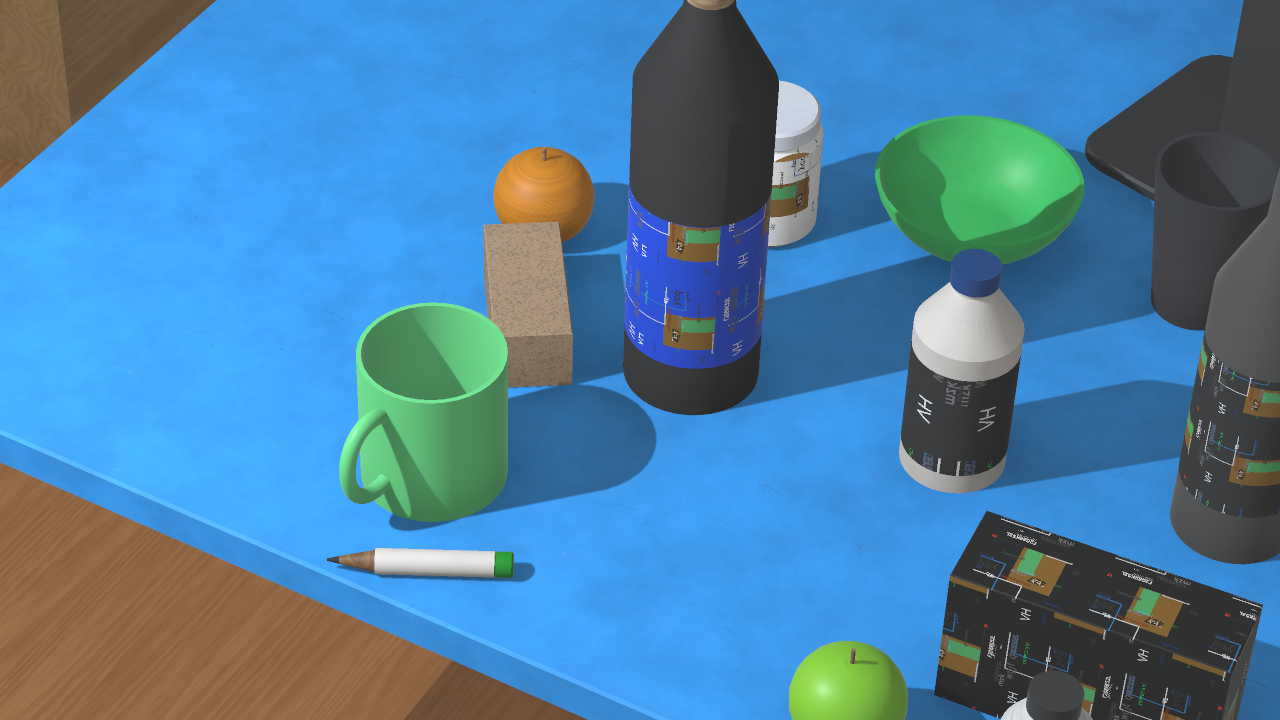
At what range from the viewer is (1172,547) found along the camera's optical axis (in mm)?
1955

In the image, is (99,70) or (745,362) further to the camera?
(99,70)

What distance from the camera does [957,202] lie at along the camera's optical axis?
219.4 centimetres

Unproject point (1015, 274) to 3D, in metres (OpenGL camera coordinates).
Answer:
(0.253, 0.058, -2.145)

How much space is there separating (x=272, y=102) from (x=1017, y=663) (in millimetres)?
746

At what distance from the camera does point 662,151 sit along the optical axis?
1900 mm

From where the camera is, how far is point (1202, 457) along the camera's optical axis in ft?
6.26

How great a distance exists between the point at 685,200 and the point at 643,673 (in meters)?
0.28

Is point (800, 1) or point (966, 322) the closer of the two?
point (966, 322)

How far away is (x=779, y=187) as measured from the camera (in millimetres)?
2117

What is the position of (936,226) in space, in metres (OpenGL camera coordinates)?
(0.202, 0.091, -2.174)

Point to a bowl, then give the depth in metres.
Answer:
(978, 186), 2.202 metres

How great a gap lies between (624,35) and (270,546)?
574 mm

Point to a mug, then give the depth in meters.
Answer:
[429, 437], 1.907 meters

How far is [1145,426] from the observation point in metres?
2.04

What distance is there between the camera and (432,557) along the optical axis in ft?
6.27

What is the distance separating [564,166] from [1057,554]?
0.49 m

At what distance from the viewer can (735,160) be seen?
190.0 centimetres

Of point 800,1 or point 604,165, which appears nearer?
point 604,165
